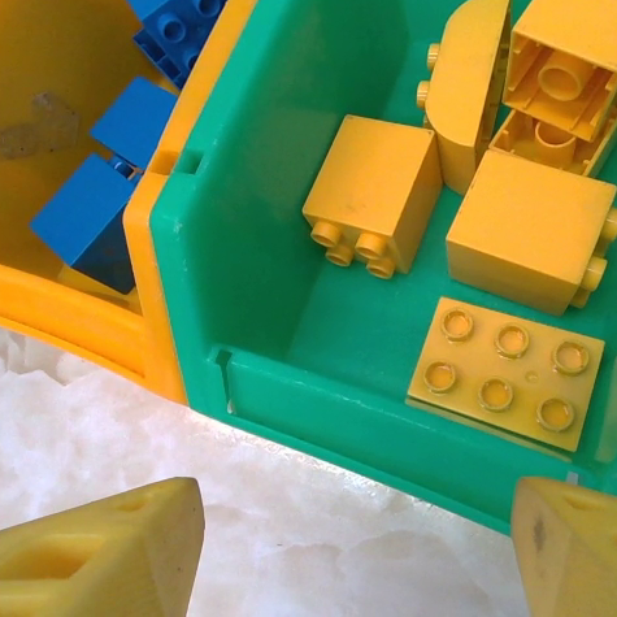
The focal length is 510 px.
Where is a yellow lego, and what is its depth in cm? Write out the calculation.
Pixel: (376, 191)
Endpoints: (346, 265), (401, 125)
Size in the image = sqrt((401 - 346)^2 + (265 - 125)^2) = 150 px
Real size: about 4.9 cm
Depth = focal length * real size / size in the image = 510 * 4.9 / 150 = 16.7 cm
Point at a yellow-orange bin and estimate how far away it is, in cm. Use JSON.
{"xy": [33, 64], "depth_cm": 19.4}
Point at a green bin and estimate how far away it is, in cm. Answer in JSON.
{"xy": [298, 347], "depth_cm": 18.3}
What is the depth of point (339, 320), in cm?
18.3
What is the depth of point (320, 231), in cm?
16.3
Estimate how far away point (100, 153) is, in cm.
22.5
